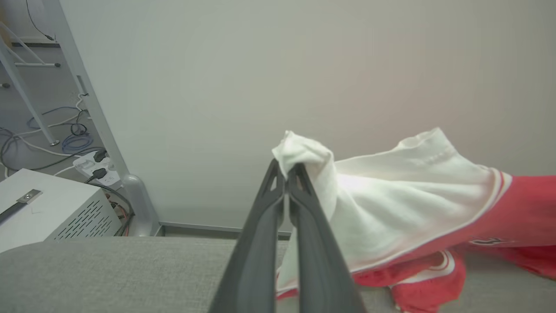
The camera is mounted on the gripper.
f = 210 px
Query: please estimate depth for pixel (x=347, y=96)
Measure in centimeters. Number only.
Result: 31.1
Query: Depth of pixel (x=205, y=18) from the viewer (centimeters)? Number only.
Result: 26.1
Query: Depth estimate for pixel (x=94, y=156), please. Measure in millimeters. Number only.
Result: 763
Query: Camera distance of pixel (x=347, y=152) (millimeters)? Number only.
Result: 369
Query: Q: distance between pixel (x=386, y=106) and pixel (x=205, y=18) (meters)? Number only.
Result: 0.278
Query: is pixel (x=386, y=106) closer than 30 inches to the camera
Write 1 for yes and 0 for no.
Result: 1
